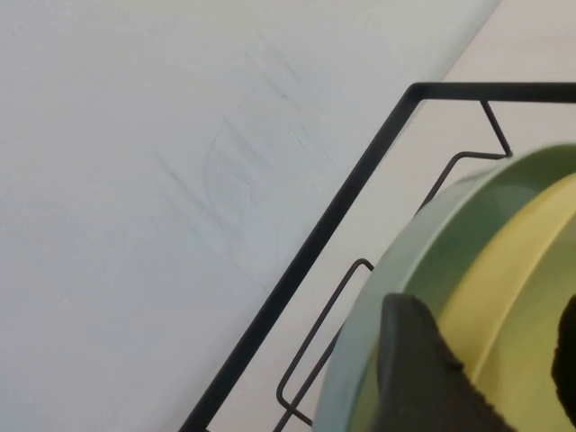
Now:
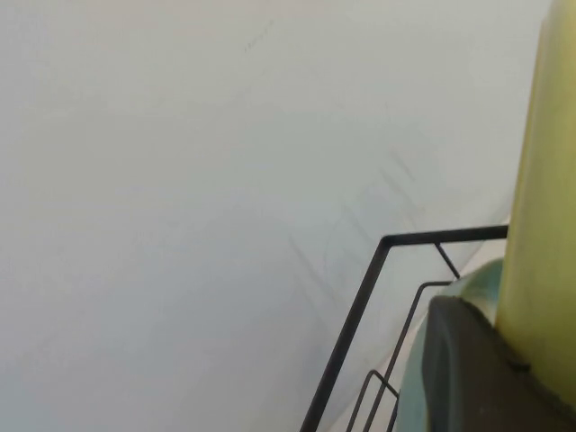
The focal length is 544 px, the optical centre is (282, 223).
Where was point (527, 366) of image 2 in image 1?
on the gripper
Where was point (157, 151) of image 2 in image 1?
out of view
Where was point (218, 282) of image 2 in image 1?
[62, 216]
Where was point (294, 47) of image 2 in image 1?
out of view
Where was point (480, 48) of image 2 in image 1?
out of view
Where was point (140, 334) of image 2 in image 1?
out of view
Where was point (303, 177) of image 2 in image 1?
[157, 86]
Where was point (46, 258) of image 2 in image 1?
out of view
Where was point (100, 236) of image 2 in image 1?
out of view
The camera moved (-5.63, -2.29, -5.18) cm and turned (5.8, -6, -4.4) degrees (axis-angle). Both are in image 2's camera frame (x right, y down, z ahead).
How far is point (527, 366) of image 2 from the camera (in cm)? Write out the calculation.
Same point in image 1: it moves with the camera, so can't triangulate
Depth by eye: about 9.9 cm
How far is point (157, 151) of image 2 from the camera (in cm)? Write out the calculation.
Same point in image 1: out of view, so can't triangulate
Depth by eye: about 39.0 cm
